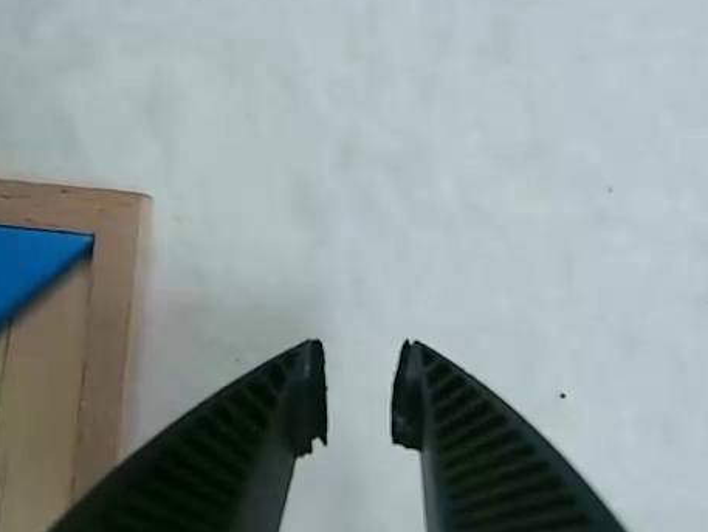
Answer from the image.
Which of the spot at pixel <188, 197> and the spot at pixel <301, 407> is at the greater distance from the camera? The spot at pixel <188, 197>
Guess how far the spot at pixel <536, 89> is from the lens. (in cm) 15.9 cm
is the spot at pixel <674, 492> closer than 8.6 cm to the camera No
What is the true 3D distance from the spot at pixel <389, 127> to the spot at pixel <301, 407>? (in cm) 7.0 cm
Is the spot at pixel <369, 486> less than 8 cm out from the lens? No
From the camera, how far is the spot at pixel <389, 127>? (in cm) 16.0 cm
